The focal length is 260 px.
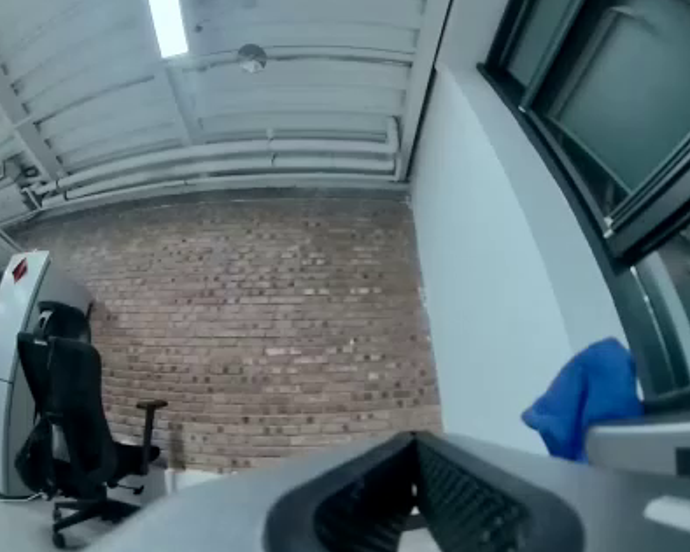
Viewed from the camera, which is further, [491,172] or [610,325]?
[491,172]

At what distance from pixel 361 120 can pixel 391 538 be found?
2389 mm

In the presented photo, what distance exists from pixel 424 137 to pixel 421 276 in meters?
1.03

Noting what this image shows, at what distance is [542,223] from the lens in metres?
0.67

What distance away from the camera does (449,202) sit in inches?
53.28

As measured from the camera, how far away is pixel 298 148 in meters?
1.88

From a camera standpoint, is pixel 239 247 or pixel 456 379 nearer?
pixel 456 379

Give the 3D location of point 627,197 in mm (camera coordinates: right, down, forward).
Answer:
(858, -281, 528)

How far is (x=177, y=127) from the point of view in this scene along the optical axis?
1.81 metres

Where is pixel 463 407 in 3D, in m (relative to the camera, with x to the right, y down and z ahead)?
(0.558, 0.640, 1.095)

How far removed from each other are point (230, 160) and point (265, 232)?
2.136 ft

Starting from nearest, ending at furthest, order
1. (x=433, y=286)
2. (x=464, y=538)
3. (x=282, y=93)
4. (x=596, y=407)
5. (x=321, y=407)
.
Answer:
1. (x=464, y=538)
2. (x=596, y=407)
3. (x=321, y=407)
4. (x=433, y=286)
5. (x=282, y=93)

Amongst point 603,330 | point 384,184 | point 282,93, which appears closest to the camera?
point 603,330

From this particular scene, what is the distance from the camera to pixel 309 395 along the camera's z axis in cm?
142.9

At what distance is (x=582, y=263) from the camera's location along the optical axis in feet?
1.95

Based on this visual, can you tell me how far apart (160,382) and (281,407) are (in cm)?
80.3

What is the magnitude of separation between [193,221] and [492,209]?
2.13 metres

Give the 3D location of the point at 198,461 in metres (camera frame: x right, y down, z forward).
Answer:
(-0.874, 1.007, 1.239)

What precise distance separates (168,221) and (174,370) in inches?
48.18

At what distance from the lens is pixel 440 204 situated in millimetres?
1487

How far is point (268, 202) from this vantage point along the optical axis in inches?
84.43

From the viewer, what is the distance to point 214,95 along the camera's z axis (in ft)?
5.95

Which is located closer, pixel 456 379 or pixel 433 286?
pixel 456 379
